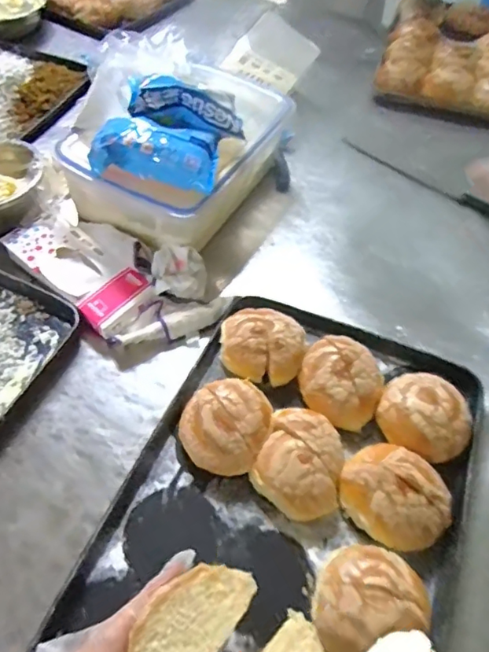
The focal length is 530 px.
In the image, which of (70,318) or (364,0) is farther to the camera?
(364,0)

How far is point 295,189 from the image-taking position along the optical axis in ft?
3.44

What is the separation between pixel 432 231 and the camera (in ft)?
3.28

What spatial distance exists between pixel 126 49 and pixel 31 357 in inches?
22.88

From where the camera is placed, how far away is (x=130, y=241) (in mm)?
859

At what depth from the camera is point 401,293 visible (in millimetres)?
910

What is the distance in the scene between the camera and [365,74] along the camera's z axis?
1.27 metres

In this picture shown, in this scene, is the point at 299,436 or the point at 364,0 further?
the point at 364,0

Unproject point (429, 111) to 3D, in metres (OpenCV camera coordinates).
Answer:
(0.430, -0.501, 1.205)

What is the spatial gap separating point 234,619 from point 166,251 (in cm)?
56.5

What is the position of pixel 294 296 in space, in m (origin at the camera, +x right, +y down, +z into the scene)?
(0.084, -0.052, 0.904)

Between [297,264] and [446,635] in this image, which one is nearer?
[446,635]

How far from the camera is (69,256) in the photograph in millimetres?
878

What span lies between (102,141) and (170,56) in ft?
0.98

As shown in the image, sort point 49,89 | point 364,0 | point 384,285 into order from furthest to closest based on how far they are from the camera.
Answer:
point 364,0 → point 49,89 → point 384,285

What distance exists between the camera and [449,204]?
1.05 meters

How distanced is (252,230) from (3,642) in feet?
2.34

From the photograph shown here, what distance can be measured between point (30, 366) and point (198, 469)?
29.2 cm

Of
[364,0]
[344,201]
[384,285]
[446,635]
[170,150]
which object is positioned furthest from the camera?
[364,0]

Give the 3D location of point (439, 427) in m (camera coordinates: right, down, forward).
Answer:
(0.251, 0.128, 0.703)

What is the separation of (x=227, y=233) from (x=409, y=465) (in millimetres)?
527

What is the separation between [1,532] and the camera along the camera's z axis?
65.4 centimetres

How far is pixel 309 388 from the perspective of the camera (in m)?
0.75
